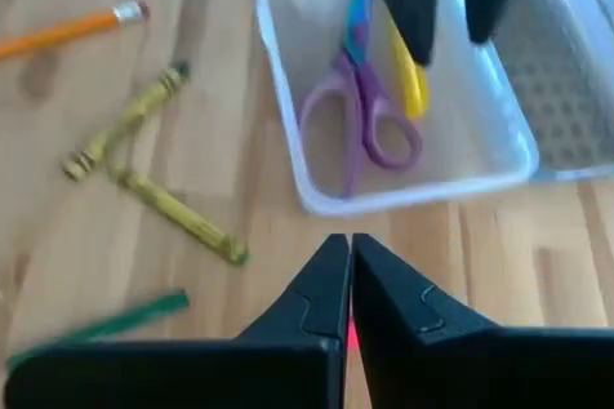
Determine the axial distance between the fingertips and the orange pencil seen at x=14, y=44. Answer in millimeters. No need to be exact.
about 135 mm
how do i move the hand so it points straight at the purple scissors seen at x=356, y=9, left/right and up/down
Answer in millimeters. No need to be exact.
right by 20 mm, then up by 63 mm
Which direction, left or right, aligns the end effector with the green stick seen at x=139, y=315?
left
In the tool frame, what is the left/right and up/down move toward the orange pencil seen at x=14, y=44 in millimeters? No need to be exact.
left by 168 mm, then up by 45 mm
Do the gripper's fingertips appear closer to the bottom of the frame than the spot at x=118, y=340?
no
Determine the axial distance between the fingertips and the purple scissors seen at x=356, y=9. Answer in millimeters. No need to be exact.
about 200 mm
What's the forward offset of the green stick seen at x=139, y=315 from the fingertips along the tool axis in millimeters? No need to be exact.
about 58 mm
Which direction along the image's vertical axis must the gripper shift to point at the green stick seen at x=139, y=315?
down
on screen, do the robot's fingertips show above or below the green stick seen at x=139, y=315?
above
